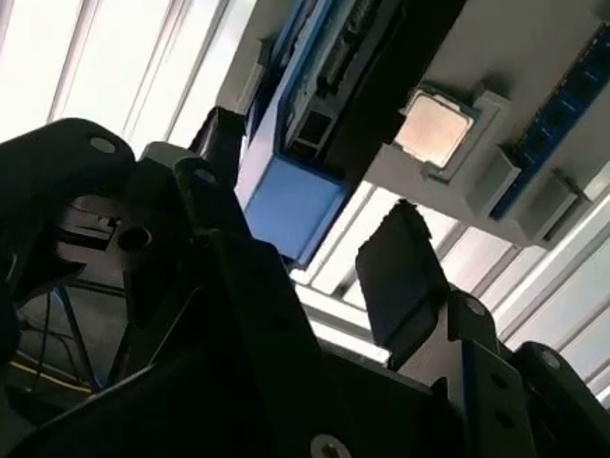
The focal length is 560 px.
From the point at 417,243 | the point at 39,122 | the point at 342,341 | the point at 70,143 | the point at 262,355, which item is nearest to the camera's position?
the point at 262,355

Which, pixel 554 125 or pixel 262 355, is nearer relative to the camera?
pixel 262 355

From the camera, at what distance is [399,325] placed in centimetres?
12.8

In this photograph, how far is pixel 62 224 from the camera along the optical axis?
9.4cm

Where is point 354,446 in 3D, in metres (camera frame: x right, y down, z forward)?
(0.006, 0.026, 0.068)

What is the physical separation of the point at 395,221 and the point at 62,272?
87 millimetres

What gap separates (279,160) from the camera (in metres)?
0.14

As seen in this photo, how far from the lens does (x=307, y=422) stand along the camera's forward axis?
0.07 meters

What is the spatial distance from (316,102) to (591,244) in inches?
11.03

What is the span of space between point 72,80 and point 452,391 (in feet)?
0.87

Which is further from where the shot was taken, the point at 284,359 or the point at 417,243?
the point at 417,243

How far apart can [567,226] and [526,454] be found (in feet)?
0.82

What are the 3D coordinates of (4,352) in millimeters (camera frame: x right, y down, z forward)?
(-33, 14, 60)

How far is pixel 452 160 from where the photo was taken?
0.30m

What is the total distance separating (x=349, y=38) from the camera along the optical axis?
0.13 m

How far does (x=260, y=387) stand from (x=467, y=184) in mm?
265

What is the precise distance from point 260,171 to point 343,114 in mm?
26

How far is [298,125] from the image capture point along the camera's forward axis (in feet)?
0.45

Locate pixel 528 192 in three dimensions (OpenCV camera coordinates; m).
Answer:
(0.124, -0.020, 0.316)

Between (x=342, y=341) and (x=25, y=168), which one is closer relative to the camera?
(x=25, y=168)

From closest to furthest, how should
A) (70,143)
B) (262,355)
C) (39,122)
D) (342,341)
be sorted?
(262,355), (70,143), (39,122), (342,341)

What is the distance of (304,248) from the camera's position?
5.99 inches

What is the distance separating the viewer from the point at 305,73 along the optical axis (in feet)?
0.50
